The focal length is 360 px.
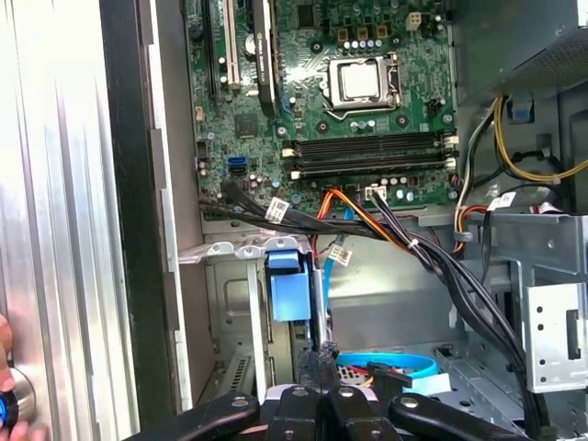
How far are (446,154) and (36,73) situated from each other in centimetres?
40.2

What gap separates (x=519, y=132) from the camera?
353 millimetres

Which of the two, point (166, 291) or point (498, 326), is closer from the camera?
point (166, 291)

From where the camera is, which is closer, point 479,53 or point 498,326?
point 498,326

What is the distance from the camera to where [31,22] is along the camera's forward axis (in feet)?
1.156

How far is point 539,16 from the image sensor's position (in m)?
0.231

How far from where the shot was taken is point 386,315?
366 mm

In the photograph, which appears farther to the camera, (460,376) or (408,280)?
(408,280)

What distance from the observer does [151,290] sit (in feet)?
0.614

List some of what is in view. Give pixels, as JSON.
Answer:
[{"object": "blue data cable", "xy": [395, 363]}]

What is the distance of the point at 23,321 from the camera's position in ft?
1.184

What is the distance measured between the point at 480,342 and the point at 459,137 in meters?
0.195

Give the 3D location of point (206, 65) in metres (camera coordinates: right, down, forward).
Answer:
(-0.082, -0.149, 0.338)

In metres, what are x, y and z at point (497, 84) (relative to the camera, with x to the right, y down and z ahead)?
(0.167, -0.115, 0.295)

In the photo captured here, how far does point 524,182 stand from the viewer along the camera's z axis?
34.7 centimetres

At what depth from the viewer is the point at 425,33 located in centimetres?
33.7

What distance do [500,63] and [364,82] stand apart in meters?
0.111

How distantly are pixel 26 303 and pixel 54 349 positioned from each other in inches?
2.13
